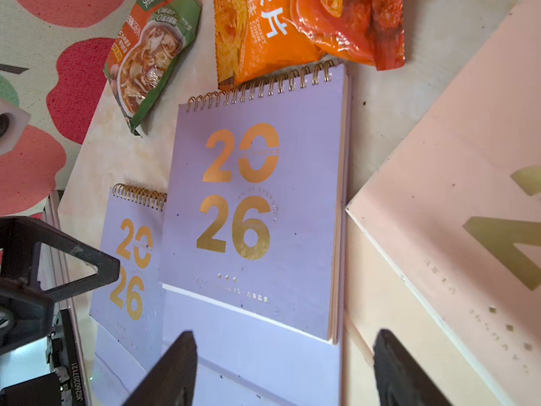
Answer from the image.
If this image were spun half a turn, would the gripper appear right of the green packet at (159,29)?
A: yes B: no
B
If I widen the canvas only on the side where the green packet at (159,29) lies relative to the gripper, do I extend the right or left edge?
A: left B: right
A
